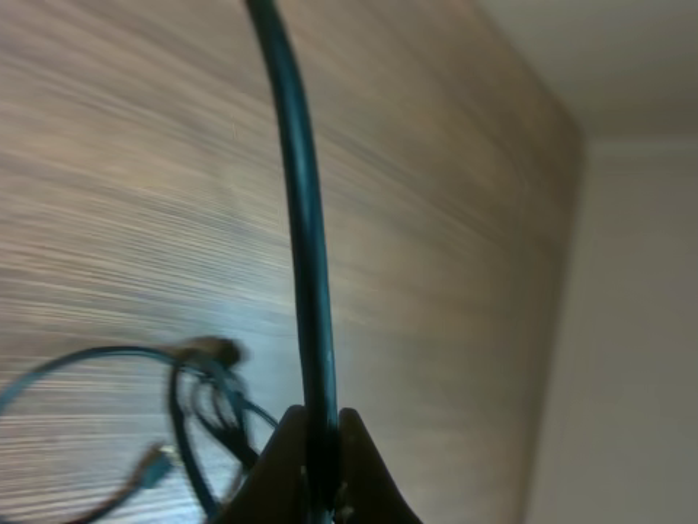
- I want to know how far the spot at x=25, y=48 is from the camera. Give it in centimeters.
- The z-distance from the camera to the spot at x=25, y=48 is 23.8 cm.
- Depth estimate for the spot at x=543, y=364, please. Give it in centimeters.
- In this image, the depth of the spot at x=543, y=364 is roughly 78.5 cm.
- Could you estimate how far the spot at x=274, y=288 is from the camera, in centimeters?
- Seen from the camera, the spot at x=274, y=288 lies at a depth of 37.2 cm.
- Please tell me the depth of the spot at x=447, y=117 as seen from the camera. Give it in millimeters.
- The z-distance from the camera to the spot at x=447, y=117 is 522 mm.
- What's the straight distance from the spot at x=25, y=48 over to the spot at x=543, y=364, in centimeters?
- The vector from the spot at x=25, y=48 to the spot at x=543, y=364 has a length of 78.5 cm.
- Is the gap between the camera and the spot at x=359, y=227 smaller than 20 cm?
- No
